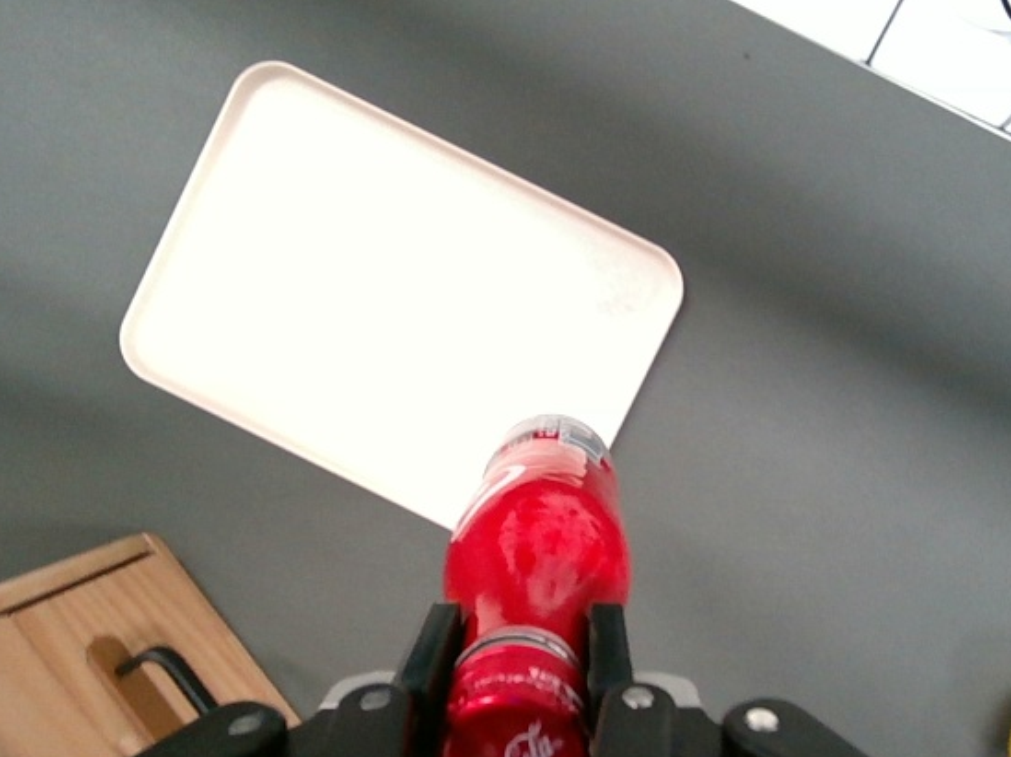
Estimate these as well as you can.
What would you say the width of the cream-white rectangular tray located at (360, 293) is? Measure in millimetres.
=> About 269mm.
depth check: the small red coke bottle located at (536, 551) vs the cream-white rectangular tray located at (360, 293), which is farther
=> The cream-white rectangular tray.
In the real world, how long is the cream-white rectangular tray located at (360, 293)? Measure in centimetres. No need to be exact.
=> About 38cm.
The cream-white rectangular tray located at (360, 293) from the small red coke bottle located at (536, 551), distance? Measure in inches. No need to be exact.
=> About 17in.
